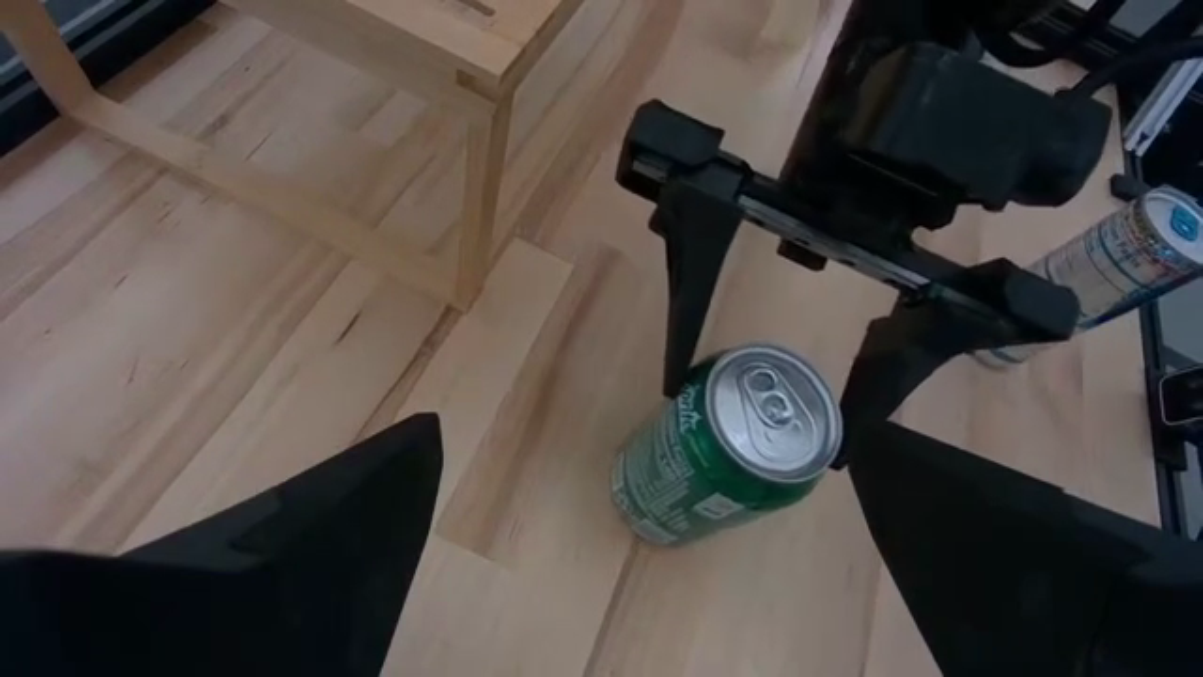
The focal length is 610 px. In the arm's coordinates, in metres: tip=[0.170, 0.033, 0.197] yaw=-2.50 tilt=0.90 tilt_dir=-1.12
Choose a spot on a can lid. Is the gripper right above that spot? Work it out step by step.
Can lid: pixel (771, 403)
Where the gripper would land: (524, 604)
Offset right in the image ≈ 0.072 m
Offset up in the image ≈ 0.055 m
Image right, in the arm's axes = (cos(yaw), sin(yaw)) = (cos(-2.50), sin(-2.50)) = (-0.801, -0.598)
Image up, in the arm's axes = (-sin(yaw), cos(yaw)) = (0.598, -0.801)
Move = offset right * image right + offset up * image up = 0.072 * (-0.801, -0.598) + 0.055 * (0.598, -0.801) = (-0.025, -0.087) m
Goal = tip + move = (0.170, 0.033) + (-0.025, -0.087) = (0.145, -0.054) m
Distance to move = sqrt((-0.025)^2 + (-0.087)^2) = 0.091 m
Lined up (within 0.02 m)? 0.091 >= 0.02, so no
